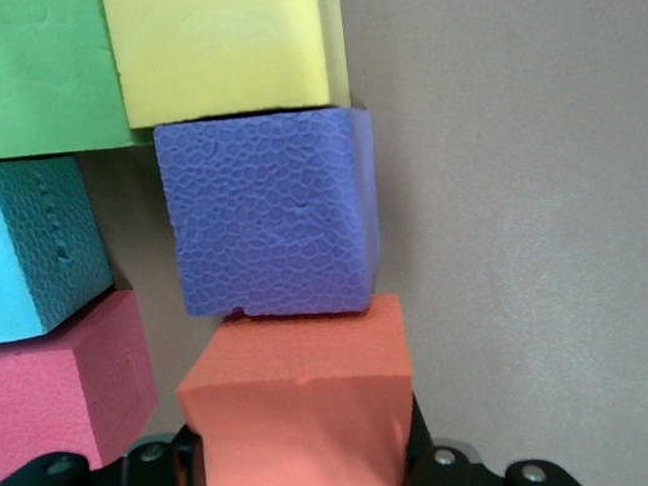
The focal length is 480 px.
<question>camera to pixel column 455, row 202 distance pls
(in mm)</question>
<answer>That's 189 mm.</answer>
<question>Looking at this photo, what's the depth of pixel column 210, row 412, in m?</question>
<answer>That's 0.116 m.</answer>
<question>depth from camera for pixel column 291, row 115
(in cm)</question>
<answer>I'd estimate 13.0 cm.</answer>
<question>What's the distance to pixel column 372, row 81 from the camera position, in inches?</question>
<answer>It's roughly 7.2 in from the lens.</answer>
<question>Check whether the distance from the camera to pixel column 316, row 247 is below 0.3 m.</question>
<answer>yes</answer>
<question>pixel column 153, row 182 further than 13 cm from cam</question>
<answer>yes</answer>
